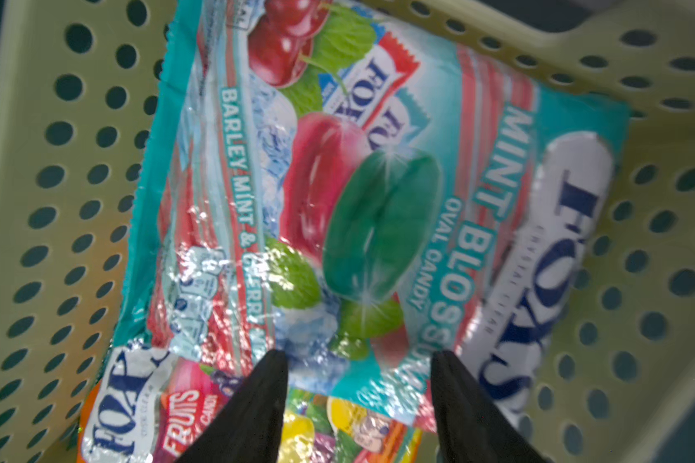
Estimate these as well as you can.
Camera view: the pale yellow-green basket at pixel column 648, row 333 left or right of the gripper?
right
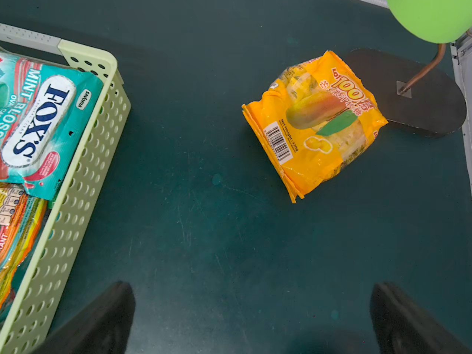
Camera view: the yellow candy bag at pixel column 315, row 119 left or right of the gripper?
right
